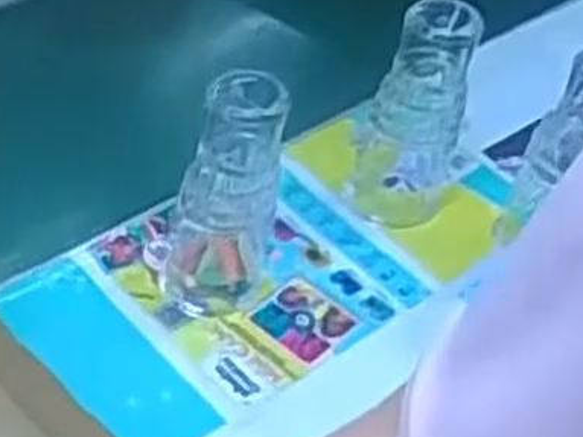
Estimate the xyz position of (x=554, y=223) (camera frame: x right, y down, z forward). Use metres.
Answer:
(0.067, 0.001, 0.300)

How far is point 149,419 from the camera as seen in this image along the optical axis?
74.5cm

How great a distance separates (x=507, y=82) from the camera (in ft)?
3.82

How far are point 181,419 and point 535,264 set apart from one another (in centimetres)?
48.2

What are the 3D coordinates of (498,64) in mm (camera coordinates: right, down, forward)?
(202, -152, 1147)

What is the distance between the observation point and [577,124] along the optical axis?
0.84 m

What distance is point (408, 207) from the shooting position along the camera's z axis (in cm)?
92.0

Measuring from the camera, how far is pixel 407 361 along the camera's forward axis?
0.80 metres

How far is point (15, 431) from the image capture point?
31.13 inches

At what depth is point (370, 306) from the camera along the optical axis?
0.84 meters

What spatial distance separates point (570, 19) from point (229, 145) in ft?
1.90

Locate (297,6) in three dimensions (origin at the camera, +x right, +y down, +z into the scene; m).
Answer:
(0.006, -0.225, 1.209)

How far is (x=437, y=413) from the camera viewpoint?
0.31 m

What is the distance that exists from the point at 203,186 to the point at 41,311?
0.499 ft

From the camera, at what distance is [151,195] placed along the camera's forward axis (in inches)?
50.24
